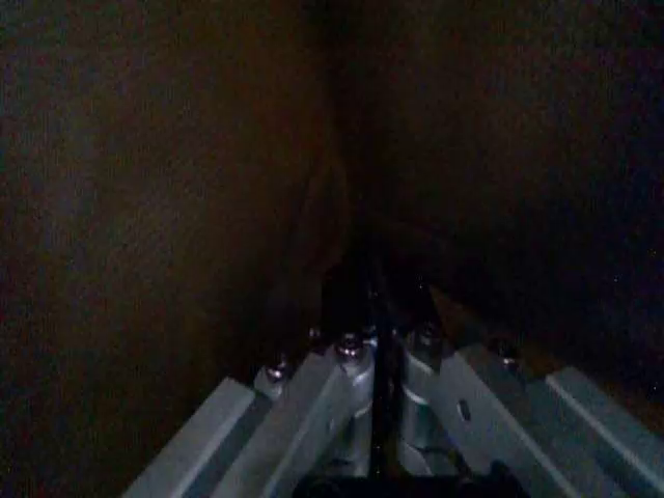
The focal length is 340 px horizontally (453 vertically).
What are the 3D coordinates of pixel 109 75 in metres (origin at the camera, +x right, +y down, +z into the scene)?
(-0.064, -0.039, 0.099)

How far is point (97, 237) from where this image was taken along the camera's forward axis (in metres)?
0.105

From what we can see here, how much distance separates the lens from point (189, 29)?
0.351ft

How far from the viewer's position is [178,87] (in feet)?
0.357

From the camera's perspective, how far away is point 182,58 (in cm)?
10.7

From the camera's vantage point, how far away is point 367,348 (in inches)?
3.55

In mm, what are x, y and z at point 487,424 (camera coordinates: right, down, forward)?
(34, 27, 71)

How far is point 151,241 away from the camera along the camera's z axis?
0.114 m

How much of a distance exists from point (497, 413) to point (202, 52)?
0.374 ft

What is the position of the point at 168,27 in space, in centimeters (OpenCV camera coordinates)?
(-4.9, -5.2, 10.4)

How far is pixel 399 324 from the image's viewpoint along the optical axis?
0.098 meters

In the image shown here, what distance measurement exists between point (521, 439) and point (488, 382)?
0.038 ft

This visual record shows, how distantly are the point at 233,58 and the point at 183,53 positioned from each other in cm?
1.7

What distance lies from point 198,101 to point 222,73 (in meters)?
0.011

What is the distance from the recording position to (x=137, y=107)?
0.104 metres

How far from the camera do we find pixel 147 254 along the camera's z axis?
0.114m
